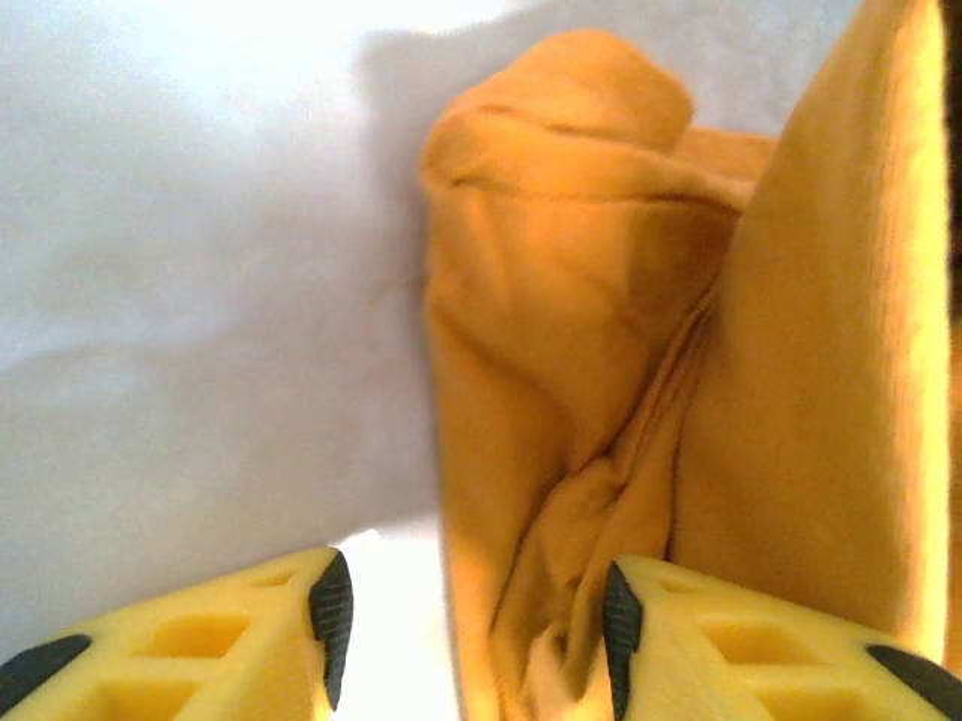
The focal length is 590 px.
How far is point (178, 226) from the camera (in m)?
0.073
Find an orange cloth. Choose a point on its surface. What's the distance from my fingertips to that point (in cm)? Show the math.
Where the fingertips would meet: at (476, 581), depth ≈ 9.4 cm
Orange cloth: at (689, 329), depth ≈ 10.5 cm
Ahead = object depth - fingertip depth = 10.5 - 9.4 = 1.1 cm
Right of the fingertips ≈ 3.8 cm
Down from the fingertips ≈ -4.1 cm
Total distance = √(ahead² + right² + down²) = √(1.1² + 3.8² + (-4.1)²) = 5.7 cm
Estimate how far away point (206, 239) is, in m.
0.075
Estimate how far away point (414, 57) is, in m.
0.088
